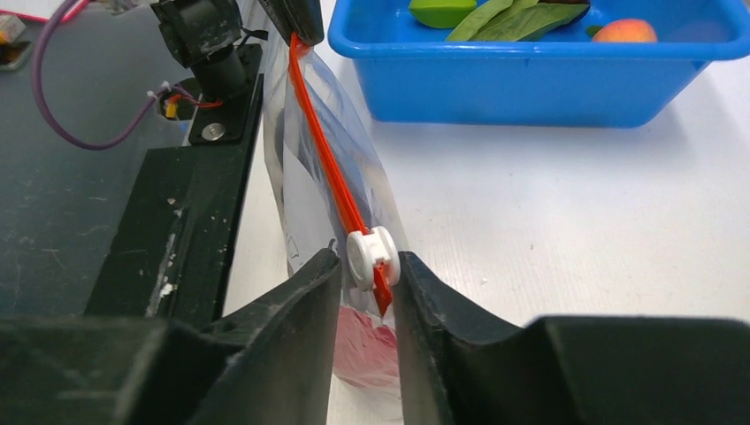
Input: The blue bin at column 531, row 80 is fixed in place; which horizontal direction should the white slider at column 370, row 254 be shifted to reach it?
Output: Right
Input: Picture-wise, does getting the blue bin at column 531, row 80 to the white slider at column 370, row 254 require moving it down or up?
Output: Down
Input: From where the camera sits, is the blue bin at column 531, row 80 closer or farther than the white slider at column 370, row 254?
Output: Farther
